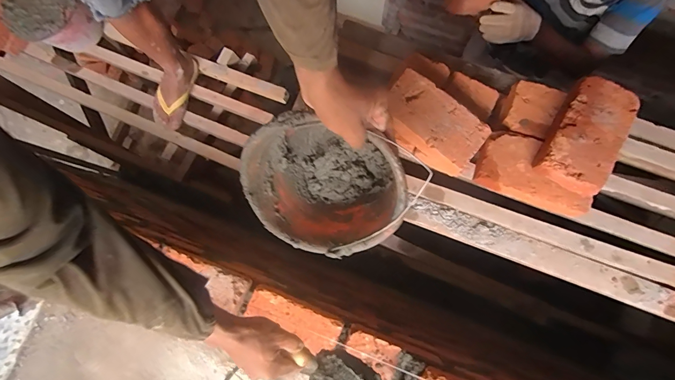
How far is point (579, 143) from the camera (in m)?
0.59
